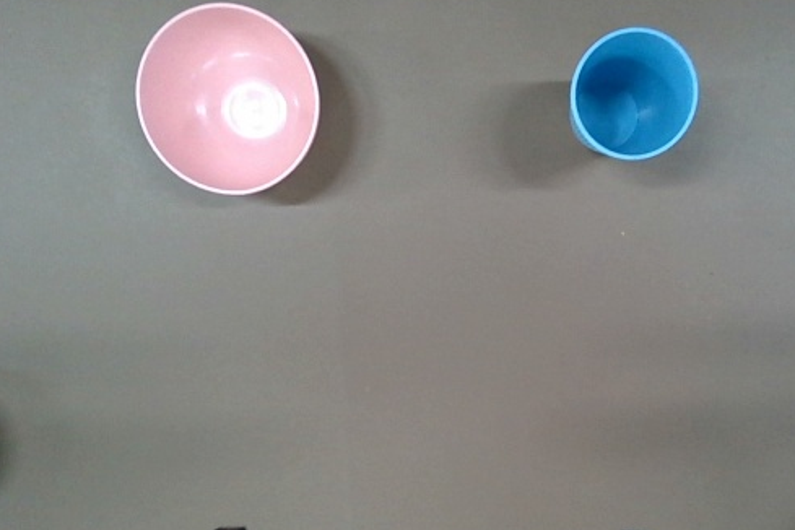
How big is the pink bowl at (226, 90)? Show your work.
Physical span ≈ 13.6 cm
Edges: (227, 4), (227, 194)
Span in pixels = 194 - 4 = 190 px
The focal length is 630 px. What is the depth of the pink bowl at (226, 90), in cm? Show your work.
Distance from the camera = focal length * physical span / span in pixels = 630 * 13.6 / 190 = 45.1 cm
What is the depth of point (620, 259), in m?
0.530
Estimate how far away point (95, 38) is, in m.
0.502
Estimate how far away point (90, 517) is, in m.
0.575
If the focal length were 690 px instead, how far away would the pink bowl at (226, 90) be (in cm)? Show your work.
Distance from the camera = focal length * physical span / span in pixels = 690 * 13.6 / 190 = 49.4 cm
